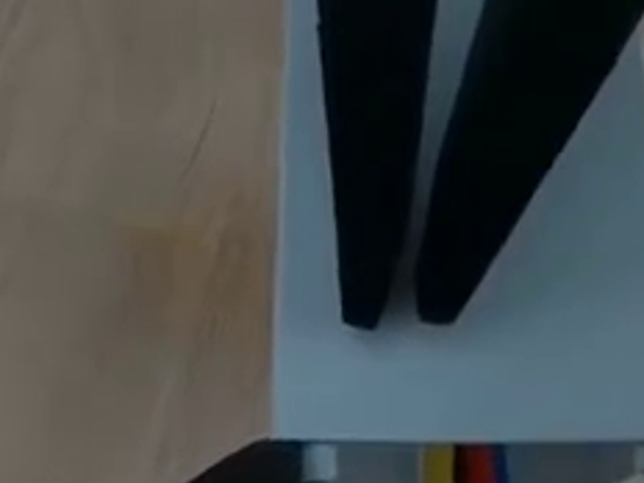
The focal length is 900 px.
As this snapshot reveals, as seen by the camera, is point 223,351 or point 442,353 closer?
point 442,353

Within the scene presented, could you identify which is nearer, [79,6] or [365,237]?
[365,237]

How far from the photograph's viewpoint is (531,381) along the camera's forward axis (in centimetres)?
10.5

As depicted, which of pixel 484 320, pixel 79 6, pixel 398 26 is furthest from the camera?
pixel 79 6

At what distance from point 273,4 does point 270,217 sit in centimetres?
4.8

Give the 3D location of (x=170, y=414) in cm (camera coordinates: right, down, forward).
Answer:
(-2.5, 3.0, 15.5)

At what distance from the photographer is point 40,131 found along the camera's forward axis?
0.179 metres

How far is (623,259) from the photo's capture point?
11.1 centimetres

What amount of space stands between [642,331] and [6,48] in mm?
136

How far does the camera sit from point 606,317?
0.108 metres

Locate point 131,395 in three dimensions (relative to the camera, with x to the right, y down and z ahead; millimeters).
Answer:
(-32, 27, 157)

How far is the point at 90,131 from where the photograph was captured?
0.178m

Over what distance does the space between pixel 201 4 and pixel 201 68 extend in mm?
15

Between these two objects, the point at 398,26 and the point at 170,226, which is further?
the point at 170,226

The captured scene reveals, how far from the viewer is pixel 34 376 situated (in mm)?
159

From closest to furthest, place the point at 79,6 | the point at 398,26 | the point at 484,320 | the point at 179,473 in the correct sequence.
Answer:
the point at 398,26 → the point at 484,320 → the point at 179,473 → the point at 79,6

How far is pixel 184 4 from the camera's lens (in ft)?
0.625

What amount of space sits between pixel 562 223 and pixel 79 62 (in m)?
0.111

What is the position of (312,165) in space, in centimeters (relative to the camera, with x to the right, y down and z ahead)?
(-0.1, -0.9, 11.6)

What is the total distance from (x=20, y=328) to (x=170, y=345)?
0.026 m

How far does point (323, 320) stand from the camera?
0.108 meters

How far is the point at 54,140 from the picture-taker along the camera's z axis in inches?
7.00
